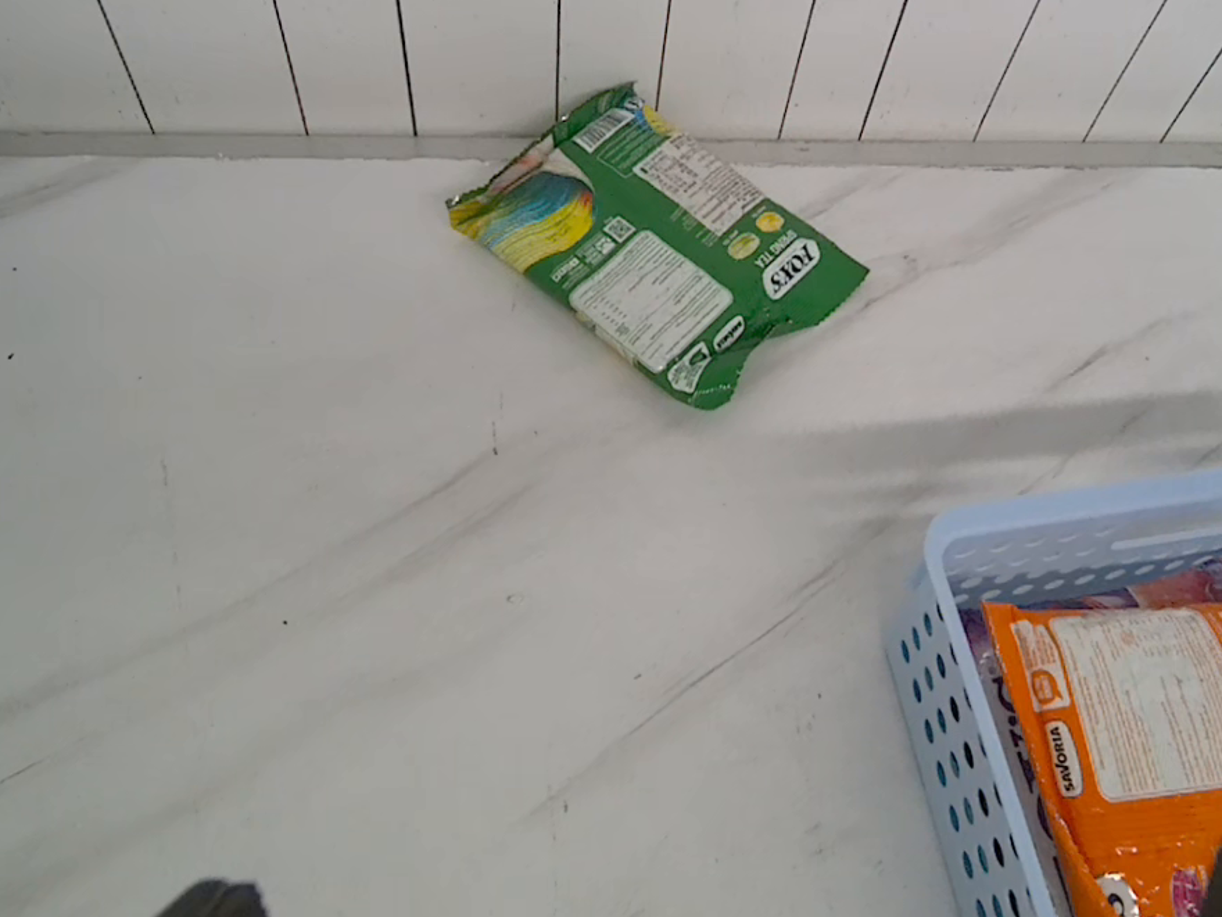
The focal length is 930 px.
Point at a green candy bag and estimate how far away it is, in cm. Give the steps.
Location: (653, 242)
Edges: (530, 147), (772, 335)
Size in pixels = √((772 − 530)² + (335 − 147)²) = 306 px
Actual size ≈ 15.9 cm
Depth = focal length × actual size / size in pixels = 930 × 15.9 / 306 = 48.3 cm
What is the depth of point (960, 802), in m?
0.34
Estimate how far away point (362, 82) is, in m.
0.49
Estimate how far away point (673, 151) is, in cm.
49.4
